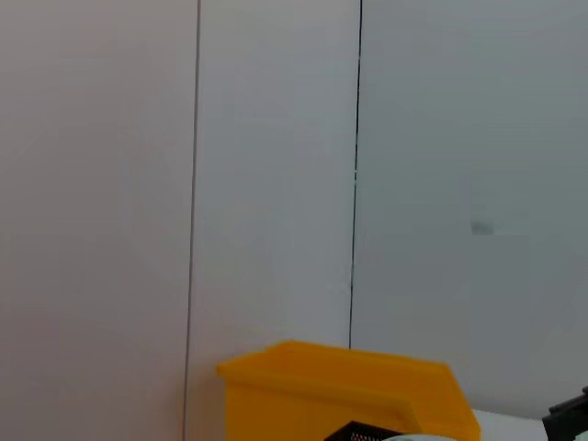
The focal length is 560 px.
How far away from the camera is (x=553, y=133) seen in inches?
30.59

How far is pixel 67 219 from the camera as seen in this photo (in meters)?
0.436

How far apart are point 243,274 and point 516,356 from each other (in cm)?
42.4

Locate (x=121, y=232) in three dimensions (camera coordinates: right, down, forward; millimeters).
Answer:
(-143, 9, 484)

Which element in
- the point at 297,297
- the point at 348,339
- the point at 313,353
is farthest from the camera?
the point at 348,339

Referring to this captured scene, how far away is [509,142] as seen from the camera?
80.4 centimetres

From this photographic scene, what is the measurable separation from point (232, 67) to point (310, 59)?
0.185m

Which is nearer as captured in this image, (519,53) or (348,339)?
(519,53)

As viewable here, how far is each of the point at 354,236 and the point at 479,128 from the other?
0.252 metres

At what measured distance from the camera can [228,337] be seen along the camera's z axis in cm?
62.3

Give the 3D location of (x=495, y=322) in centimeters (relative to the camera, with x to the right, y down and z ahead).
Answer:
(29.9, 14.3, 81.2)

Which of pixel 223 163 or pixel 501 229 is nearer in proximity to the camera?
pixel 223 163

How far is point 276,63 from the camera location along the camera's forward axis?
692 mm

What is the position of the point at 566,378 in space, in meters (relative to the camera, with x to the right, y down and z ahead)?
(0.379, 0.212, 0.769)

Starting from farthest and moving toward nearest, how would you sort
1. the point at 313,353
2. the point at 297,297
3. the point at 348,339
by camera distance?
the point at 348,339 > the point at 297,297 > the point at 313,353

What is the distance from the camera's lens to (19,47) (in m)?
0.397

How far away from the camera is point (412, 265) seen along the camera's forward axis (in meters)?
0.870

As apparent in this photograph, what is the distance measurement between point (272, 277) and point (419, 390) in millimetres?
228

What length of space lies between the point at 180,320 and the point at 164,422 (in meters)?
0.097

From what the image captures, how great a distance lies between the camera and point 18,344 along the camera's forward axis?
405 mm

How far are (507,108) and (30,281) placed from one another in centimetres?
67.0

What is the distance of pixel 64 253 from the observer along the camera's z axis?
1.426 feet

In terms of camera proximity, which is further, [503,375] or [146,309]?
[503,375]
